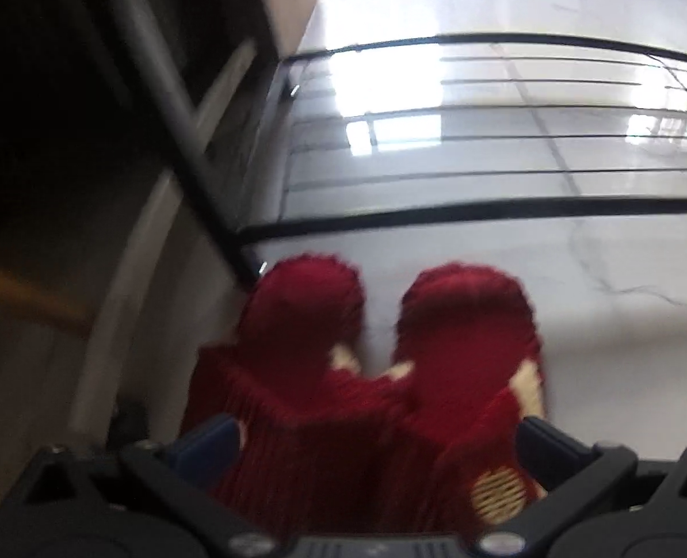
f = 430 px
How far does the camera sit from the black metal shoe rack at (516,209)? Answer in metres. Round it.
0.29 metres.
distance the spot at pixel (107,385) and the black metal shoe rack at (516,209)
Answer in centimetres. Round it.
31 centimetres.
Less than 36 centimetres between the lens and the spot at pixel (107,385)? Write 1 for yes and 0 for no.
1
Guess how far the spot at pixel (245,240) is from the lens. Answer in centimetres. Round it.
31 centimetres.
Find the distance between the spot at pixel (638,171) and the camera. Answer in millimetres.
355 millimetres.
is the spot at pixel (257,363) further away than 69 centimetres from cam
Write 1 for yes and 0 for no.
0
